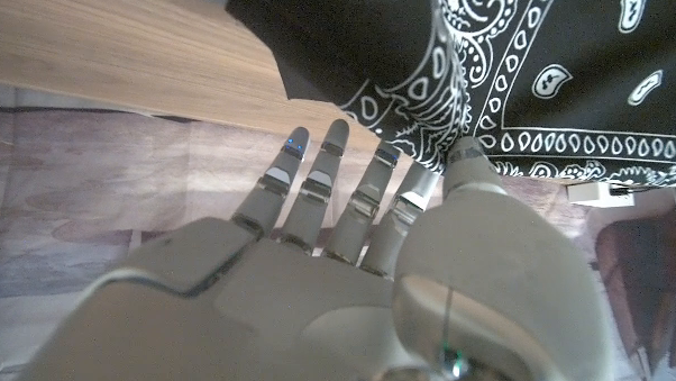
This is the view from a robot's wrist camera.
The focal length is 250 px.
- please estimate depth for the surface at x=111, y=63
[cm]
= 29.0
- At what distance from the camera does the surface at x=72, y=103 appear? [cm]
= 38.8
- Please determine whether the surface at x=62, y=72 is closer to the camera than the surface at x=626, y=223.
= Yes
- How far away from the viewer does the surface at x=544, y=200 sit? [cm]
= 60.8
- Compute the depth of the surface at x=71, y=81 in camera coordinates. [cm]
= 33.5
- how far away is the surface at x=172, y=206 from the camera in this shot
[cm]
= 39.3
